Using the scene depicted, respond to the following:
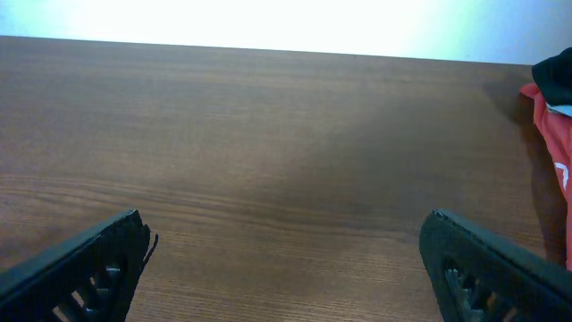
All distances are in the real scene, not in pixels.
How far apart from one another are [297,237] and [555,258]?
0.24 meters

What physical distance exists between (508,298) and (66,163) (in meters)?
0.42

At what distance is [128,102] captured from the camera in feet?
1.45

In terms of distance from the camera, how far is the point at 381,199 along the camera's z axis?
31.1cm

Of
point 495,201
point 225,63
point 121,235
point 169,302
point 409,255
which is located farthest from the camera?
point 225,63

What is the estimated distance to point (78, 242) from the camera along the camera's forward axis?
7.1 centimetres

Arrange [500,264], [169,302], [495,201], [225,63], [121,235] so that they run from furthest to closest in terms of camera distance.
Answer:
[225,63], [495,201], [169,302], [121,235], [500,264]

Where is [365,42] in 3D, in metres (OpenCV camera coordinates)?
(0.162, -0.232, 0.573)

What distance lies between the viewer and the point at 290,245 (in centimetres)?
26.8

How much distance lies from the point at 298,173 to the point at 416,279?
0.16 metres

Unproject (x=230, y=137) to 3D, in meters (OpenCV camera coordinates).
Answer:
(-0.070, -0.030, 0.384)

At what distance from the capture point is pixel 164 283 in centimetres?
24.0

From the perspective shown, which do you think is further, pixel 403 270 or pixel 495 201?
pixel 495 201

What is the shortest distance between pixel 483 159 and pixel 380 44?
0.32 metres

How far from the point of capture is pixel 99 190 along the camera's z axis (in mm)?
313

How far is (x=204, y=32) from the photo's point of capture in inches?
23.15

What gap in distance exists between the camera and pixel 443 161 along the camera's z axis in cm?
35.7

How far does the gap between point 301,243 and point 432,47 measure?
50.5 centimetres

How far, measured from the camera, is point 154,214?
11.47 inches

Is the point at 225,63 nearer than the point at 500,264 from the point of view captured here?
No

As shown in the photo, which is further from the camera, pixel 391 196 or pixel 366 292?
pixel 391 196

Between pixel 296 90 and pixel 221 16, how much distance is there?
0.24 metres

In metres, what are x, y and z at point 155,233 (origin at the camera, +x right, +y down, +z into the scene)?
(-0.121, 0.070, 0.275)
